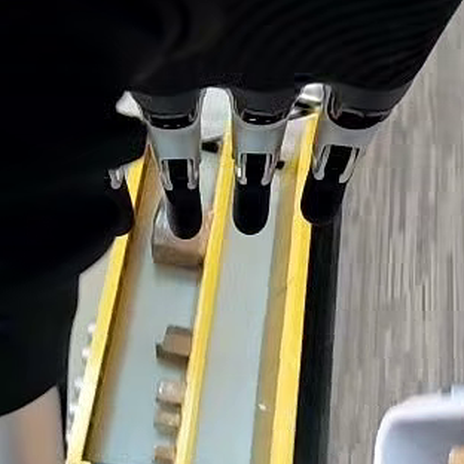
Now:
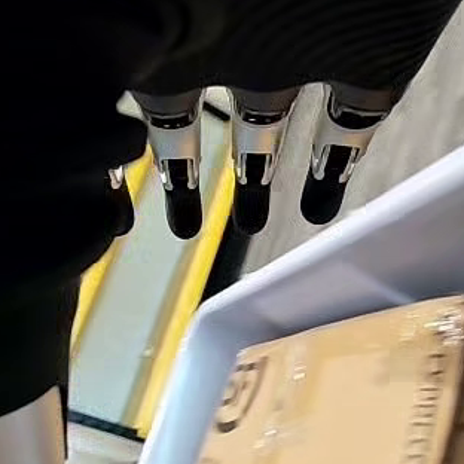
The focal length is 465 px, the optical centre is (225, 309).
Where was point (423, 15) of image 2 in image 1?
on the gripper
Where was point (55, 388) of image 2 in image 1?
on the gripper
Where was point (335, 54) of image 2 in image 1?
on the gripper
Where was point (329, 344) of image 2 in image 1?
out of view
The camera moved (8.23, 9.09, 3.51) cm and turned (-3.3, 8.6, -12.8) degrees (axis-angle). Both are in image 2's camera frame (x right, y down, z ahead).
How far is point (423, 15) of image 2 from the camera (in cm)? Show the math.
Match in image 1: it moves with the camera, so can't triangulate
Estimated depth: about 7.5 cm
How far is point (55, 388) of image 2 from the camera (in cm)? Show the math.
Match in image 1: it moves with the camera, so can't triangulate
Estimated depth: about 7.8 cm
